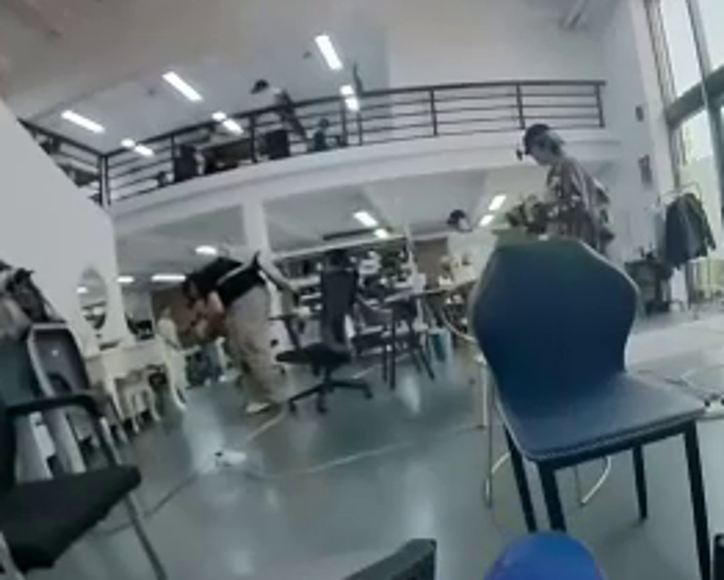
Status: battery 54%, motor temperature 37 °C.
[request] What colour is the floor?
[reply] The floor is grey.
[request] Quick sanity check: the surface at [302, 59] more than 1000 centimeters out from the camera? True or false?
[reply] False.
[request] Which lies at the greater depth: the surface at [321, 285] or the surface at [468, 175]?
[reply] The surface at [468, 175].
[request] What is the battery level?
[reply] 54%
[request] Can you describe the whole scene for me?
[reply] This is a bright, open indoor workspace with white walls, tall windows on the right and an upper level behind a dark railing. Several chairs stand around the floor, including a blue one in the foreground, and cables run across the ground. One person is bending over on the left, another in a cap stands on the right, and someone is visible on the upper level.
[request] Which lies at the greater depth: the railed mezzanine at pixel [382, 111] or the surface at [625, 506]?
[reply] The railed mezzanine at pixel [382, 111].
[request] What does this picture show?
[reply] It shows a two-level indoor workspace with people, chairs, tables and cables on the floor.
